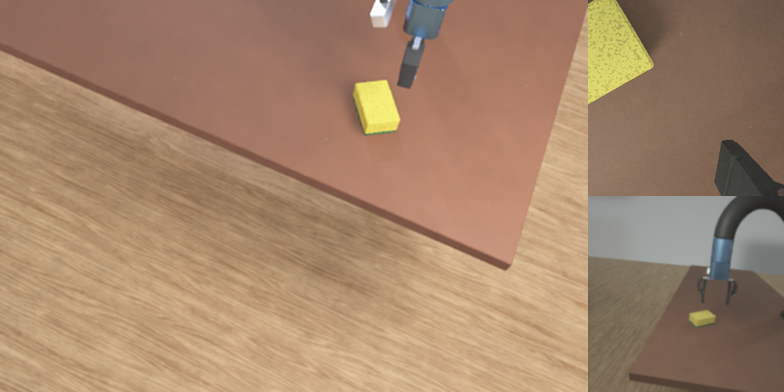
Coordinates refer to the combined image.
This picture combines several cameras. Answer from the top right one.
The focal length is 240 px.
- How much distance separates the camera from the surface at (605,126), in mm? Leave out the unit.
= 204
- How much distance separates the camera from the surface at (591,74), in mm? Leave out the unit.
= 152
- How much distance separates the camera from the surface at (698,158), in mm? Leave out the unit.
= 237
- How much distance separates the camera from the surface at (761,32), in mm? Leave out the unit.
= 210
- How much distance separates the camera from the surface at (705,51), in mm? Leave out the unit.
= 204
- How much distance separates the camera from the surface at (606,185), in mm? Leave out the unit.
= 224
